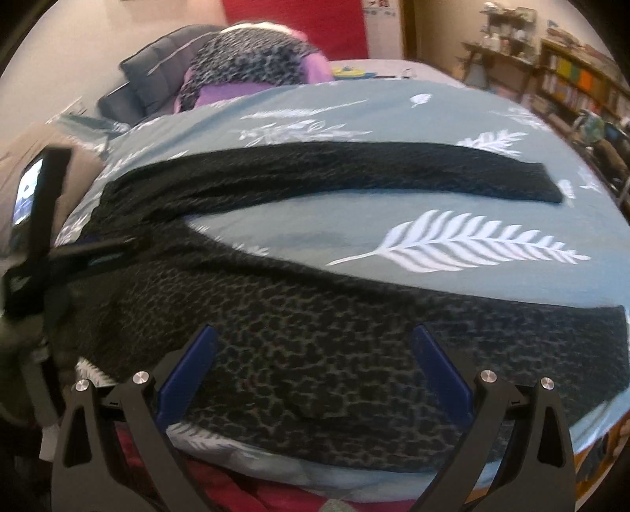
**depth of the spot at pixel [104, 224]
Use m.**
0.319

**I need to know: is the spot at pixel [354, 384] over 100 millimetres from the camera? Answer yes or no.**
yes

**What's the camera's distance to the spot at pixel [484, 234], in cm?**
23.1

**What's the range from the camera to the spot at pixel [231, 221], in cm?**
30.7

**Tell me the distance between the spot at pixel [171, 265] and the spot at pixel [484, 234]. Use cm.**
36.5

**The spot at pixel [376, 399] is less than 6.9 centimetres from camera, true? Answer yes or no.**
no

